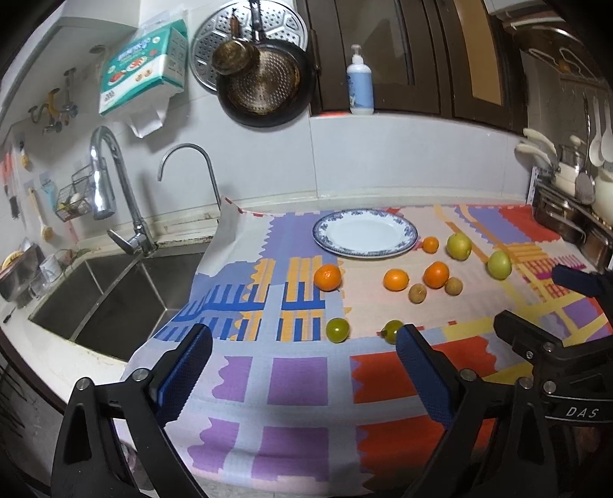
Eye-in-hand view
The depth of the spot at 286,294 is 0.349m.
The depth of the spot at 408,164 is 0.513m.
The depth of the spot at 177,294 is 0.585m.
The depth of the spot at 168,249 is 0.572m.
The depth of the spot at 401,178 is 0.536m.
